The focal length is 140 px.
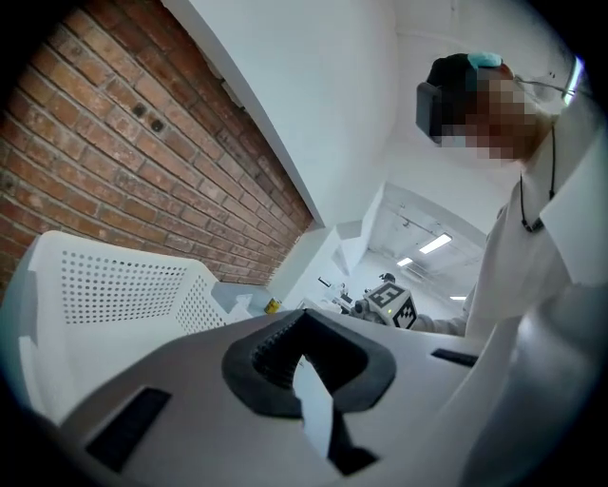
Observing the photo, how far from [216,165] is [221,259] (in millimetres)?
415

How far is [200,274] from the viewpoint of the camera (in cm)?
31.3

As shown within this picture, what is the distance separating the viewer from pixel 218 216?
520mm

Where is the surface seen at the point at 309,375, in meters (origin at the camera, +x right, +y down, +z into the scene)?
(0.020, 0.454, 0.382)

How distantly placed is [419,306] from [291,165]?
4.948 metres

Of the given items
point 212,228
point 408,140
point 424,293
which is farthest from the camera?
point 424,293

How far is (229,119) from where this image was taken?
35.3 cm

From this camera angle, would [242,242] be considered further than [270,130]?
Yes

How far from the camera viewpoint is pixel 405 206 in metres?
2.372

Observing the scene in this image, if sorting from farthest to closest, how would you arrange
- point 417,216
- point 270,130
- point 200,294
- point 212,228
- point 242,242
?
point 417,216 → point 242,242 → point 212,228 → point 270,130 → point 200,294

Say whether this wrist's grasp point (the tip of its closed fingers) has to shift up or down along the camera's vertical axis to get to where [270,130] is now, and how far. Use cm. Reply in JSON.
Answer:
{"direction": "up", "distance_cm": 40.9}

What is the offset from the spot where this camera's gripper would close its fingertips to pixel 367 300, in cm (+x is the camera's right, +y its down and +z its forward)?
(10.5, 5.1, 12.2)

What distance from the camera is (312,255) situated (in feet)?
3.433

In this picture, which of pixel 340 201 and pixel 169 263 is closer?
pixel 169 263

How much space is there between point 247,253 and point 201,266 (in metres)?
0.438

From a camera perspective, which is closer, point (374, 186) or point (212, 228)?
point (212, 228)

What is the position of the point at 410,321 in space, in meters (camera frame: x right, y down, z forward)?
(0.173, 0.128, 0.182)

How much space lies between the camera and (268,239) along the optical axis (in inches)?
32.87

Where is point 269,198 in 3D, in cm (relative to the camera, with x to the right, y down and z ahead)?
(-16.8, -21.2, 68.5)

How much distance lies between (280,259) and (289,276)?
0.467 ft

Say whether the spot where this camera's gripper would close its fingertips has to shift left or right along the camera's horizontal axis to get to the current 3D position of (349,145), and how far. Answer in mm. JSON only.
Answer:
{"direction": "right", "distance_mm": 255}

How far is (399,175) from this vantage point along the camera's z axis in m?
0.955

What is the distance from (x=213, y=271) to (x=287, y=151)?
61.5 centimetres

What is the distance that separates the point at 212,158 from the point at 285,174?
1.196 ft

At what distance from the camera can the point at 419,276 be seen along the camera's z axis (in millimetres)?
3637

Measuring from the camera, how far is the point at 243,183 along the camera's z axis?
534mm

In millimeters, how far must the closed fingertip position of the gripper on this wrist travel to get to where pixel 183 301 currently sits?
395
